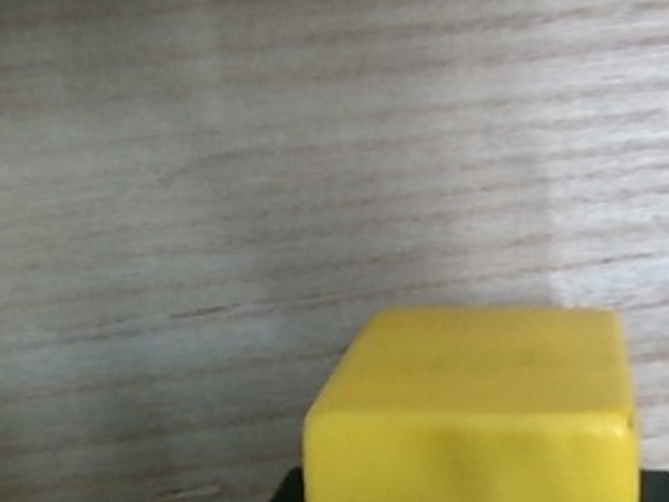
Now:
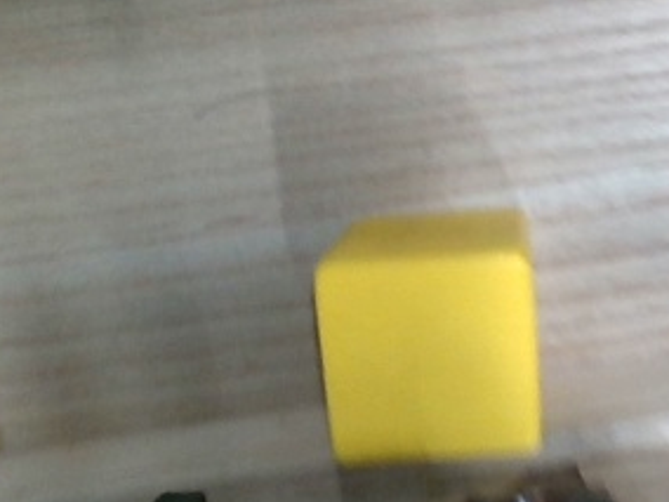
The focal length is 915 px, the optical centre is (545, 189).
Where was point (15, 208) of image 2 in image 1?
out of view
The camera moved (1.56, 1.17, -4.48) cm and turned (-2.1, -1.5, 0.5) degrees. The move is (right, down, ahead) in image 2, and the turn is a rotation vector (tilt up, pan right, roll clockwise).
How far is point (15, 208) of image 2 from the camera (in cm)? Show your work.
Same point in image 1: out of view, so can't triangulate
Depth ≈ 24.2 cm
